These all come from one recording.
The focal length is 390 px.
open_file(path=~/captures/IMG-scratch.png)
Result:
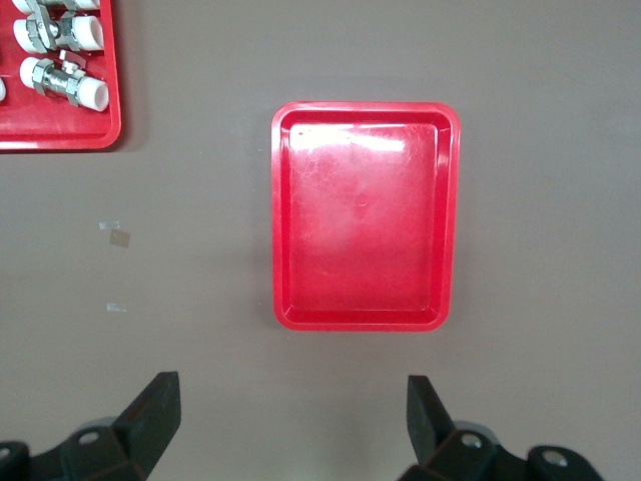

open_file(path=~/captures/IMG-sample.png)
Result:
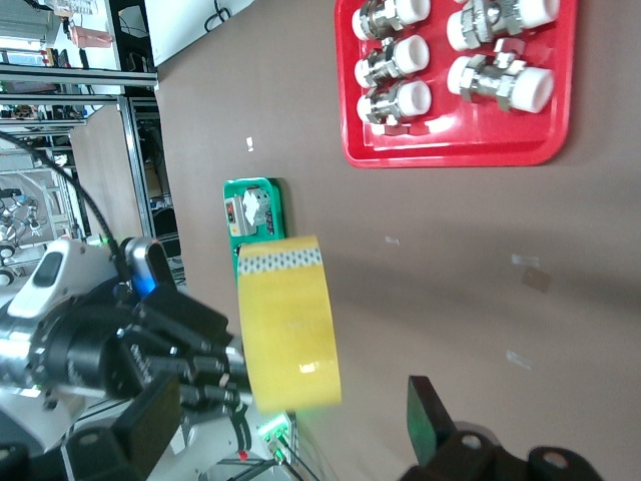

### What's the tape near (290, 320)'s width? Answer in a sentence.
The breadth of the tape near (290, 320) is about 5.1 centimeters.

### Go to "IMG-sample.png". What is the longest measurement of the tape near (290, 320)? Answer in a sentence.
The real-world length of the tape near (290, 320) comes to approximately 10.0 centimeters.

